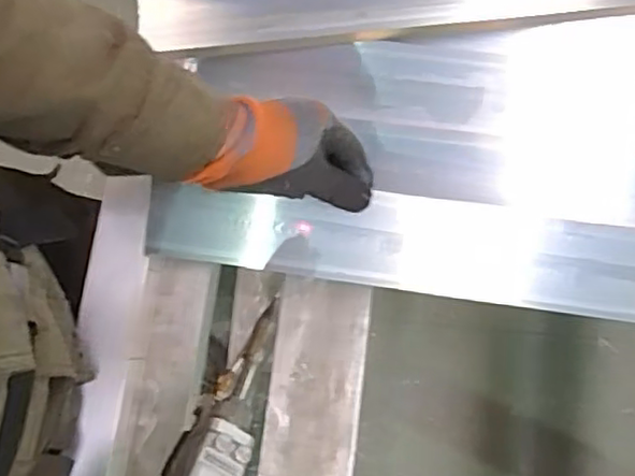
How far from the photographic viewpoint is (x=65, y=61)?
40.7cm

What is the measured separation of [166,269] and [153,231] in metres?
0.078

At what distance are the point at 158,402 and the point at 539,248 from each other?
352mm

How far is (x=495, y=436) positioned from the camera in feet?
4.350

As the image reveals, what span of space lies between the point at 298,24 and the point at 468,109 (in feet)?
0.556

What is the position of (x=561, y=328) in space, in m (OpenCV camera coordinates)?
(0.464, 0.168, 1.291)

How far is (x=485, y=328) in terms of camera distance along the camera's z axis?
1.322 meters

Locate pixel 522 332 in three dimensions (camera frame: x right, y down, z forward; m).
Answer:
(0.395, 0.178, 1.307)

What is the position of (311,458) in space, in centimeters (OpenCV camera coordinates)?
(-0.5, 23.1, 73.9)

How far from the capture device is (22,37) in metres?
0.392

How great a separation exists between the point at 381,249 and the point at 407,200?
1.80 inches

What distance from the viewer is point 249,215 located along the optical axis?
55.4cm

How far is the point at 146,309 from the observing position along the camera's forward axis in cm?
63.2

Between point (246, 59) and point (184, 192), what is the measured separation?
14.2 cm

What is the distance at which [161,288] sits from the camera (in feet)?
2.087

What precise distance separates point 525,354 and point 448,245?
0.836 m

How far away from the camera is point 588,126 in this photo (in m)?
0.591

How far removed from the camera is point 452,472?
1328 millimetres
